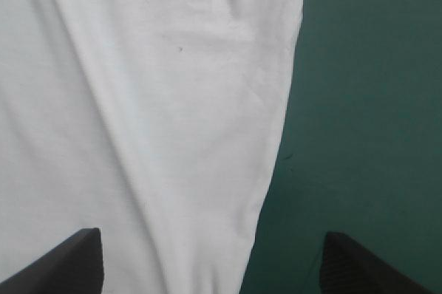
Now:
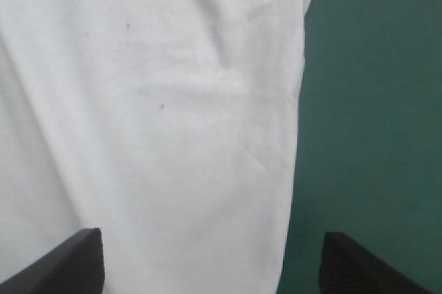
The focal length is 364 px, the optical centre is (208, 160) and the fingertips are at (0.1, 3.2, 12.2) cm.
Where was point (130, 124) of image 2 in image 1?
[153, 62]
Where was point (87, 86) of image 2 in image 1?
[119, 28]
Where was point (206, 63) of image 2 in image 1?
[220, 14]
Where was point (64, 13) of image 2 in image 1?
out of view
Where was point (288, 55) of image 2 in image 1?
[289, 10]
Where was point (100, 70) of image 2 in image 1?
[129, 16]
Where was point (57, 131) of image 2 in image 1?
[93, 65]
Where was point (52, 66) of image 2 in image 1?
[90, 10]
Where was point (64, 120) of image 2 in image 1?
[99, 56]
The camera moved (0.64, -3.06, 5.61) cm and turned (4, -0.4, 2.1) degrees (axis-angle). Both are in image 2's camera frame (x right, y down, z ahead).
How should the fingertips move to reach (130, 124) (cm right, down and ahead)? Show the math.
In image 1: (153, 62)
Lens distortion: small
Corrected for the turn = (153, 62) rotated by (-4, 0.4, -2.1) degrees = (153, 91)
Disparity in y = 91 − 124 = -33 px
Pixels from centre = 91 − 160 = -69 px
Depth = (focal length × move down − pixels from centre × move ahead) ÷ disparity = (364 × (-3.06) − (-69) × 5.61) ÷ (-33) = (-1113.84 − (-387.09)) ÷ (-33) = -726.75 ÷ (-33) = 22.0 cm
Right of the camera = (x − centre x) × depth ÷ focal length = (130 − 208) × 22.0 ÷ 364 = -4.7 cm
Down from the camera = (y − centre y) × depth ÷ focal length = (124 − 160) × 22.0 ÷ 364 = -2.2 cm
From the fingertips = (right, down, depth) − fingertips = (-4.7, -2.2, 22.0) − (0.1, 3.2, 12.2) = (-4.8, -5.4, 9.8) cm
Between the fingers? no
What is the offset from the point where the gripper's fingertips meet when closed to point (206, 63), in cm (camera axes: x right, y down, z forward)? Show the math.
In image 1: (220, 14)
Lens distortion: small
Corrected for the turn = (220, 14) rotated by (-4, 0.4, -2.1) degrees = (217, 42)
Disparity in y = 42 − 63 = -21 px
Pixels from centre = 42 − 160 = -118 px
Depth = (focal length × move down − pixels from centre × move ahead) ÷ disparity = (364 × (-3.06) − (-118) × 5.61) ÷ (-21) = (-1113.84 − (-661.98)) ÷ (-21) = -451.86 ÷ (-21) = 21.5 cm
Right of the camera = (x − centre x) × depth ÷ focal length = (206 − 208) × 21.5 ÷ 364 = -0.1 cm
Down from the camera = (y − centre y) × depth ÷ focal length = (63 − 160) × 21.5 ÷ 364 = -5.7 cm
From the fingertips = (right, down, depth) − fingertips = (-0.1, -5.7, 21.5) − (0.1, 3.2, 12.2) = (-0.2, -8.9, 9.3) cm
Between the fingers? no
